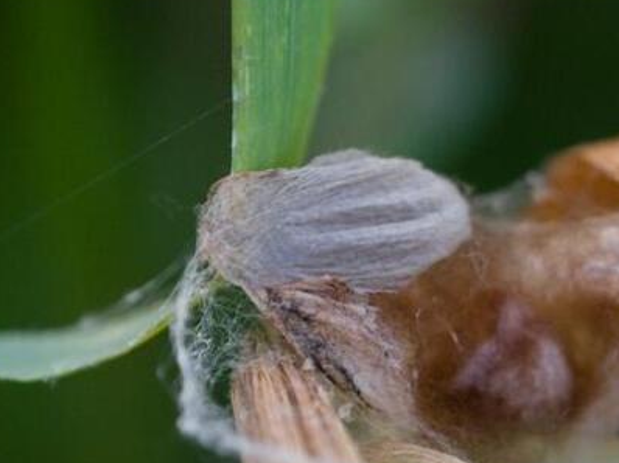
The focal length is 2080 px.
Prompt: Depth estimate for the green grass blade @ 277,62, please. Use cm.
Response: 14.3

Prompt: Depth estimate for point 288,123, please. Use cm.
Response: 14.3

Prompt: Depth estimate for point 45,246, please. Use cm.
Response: 18.4

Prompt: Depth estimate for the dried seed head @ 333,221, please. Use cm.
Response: 13.8

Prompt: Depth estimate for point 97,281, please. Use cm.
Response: 18.3

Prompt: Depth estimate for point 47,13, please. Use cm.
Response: 18.2

